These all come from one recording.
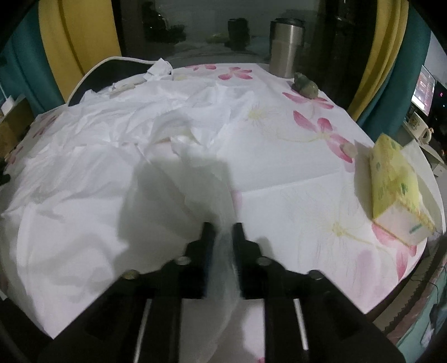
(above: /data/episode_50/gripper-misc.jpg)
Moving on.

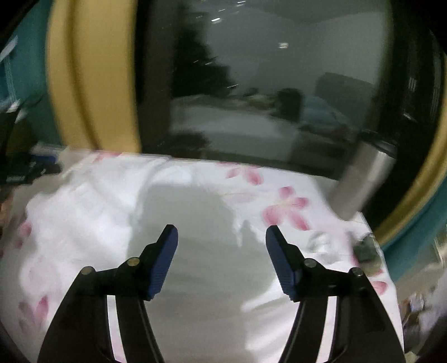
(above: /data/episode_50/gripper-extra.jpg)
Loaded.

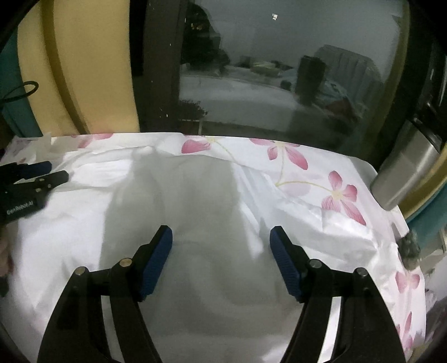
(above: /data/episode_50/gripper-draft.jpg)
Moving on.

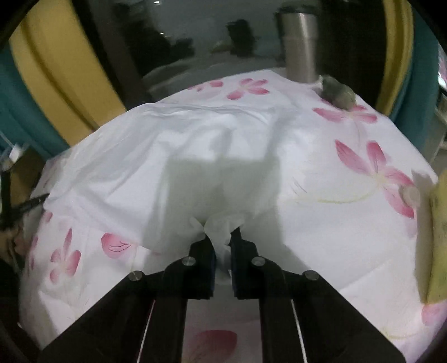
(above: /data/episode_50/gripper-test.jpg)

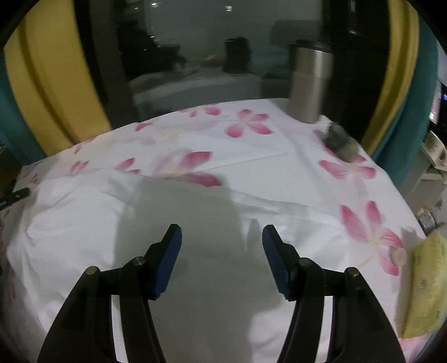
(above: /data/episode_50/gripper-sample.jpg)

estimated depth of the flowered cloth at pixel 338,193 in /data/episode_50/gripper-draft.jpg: 20.2 cm.
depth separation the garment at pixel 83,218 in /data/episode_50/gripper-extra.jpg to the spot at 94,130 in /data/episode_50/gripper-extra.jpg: 11.3 cm.
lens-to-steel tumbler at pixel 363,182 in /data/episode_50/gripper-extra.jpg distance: 21.2 cm.
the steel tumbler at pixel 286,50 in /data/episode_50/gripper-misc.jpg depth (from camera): 27.9 cm.
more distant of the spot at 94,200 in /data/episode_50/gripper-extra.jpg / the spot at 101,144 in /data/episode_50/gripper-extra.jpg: The spot at 101,144 in /data/episode_50/gripper-extra.jpg.
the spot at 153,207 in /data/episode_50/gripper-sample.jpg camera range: 17.6 cm.
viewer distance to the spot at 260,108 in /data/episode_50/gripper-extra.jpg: 51.9 cm.
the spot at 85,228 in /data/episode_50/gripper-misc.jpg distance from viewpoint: 10.9 cm.
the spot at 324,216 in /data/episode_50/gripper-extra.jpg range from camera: 25.9 cm.
